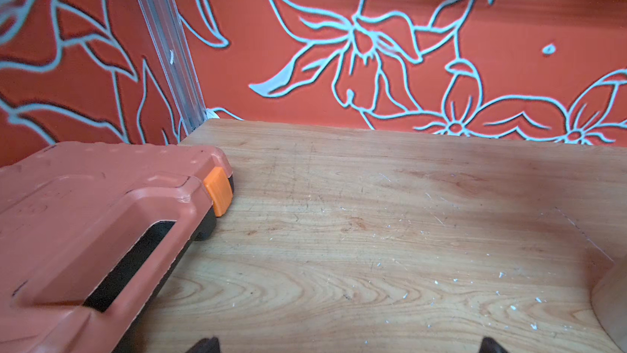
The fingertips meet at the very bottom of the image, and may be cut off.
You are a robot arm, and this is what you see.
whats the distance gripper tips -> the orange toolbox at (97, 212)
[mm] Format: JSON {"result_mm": 222}
